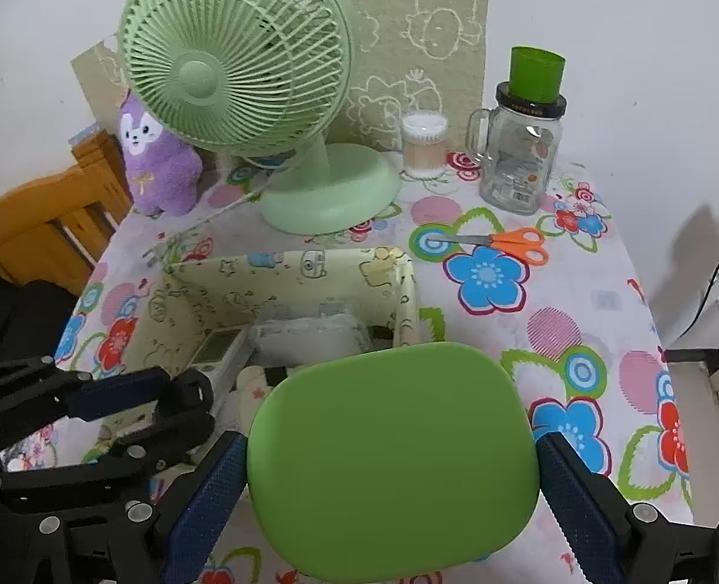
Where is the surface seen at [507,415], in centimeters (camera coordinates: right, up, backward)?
(4.6, -3.8, -10.2)

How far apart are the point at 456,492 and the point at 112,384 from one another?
6.11 inches

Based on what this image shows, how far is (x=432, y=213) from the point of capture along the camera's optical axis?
39.6 centimetres

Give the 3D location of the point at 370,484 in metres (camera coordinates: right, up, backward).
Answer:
(0.002, -0.055, -0.094)

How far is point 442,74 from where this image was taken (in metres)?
0.395

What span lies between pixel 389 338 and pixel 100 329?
0.356m

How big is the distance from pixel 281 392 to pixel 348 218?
30.6 cm

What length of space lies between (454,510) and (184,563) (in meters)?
0.074

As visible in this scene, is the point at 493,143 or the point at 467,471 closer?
the point at 467,471

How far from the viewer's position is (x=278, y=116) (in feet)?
0.839

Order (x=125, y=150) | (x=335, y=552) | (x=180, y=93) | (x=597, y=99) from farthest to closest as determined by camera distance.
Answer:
(x=125, y=150)
(x=597, y=99)
(x=180, y=93)
(x=335, y=552)

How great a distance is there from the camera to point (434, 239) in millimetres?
371

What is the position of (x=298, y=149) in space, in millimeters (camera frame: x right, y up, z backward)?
(-71, 162, -388)

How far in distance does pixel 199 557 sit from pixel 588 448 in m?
0.272

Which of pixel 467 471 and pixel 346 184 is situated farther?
pixel 346 184

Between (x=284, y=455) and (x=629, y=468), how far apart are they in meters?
0.268

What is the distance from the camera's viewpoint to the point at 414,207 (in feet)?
1.330

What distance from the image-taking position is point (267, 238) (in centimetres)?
40.8

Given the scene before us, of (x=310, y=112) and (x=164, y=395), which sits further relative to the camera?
(x=310, y=112)

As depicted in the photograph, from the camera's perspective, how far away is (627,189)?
0.468m

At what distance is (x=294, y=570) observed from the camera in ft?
0.655

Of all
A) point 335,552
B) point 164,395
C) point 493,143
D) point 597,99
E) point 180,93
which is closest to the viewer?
point 335,552

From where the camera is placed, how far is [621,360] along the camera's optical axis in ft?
0.852
